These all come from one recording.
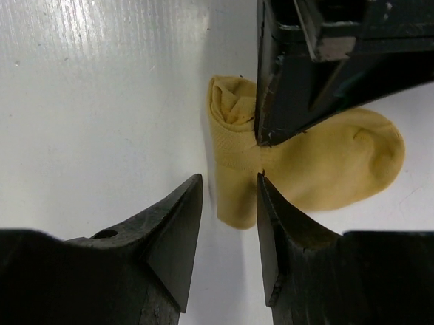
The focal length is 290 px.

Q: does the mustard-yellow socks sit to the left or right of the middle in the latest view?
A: right
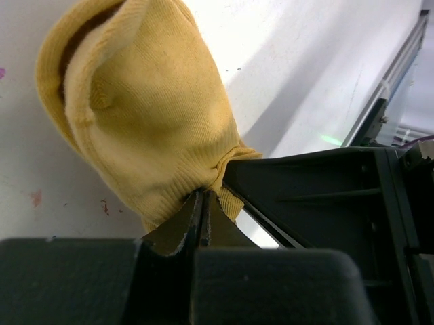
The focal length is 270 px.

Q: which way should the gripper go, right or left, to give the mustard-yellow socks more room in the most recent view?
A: right
